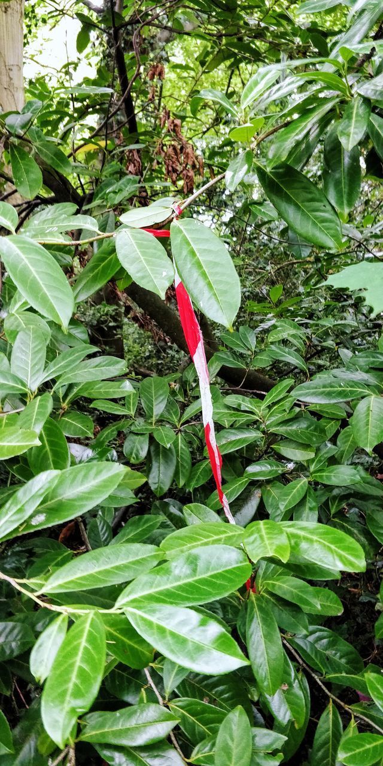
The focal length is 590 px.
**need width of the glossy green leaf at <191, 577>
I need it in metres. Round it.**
0.05

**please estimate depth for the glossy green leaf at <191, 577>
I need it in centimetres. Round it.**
55

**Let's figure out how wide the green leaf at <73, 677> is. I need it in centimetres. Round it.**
4

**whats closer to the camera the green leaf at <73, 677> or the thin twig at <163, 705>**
green leaf

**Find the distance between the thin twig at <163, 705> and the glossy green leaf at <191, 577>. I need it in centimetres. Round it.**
26

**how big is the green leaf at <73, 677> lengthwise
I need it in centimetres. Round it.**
11

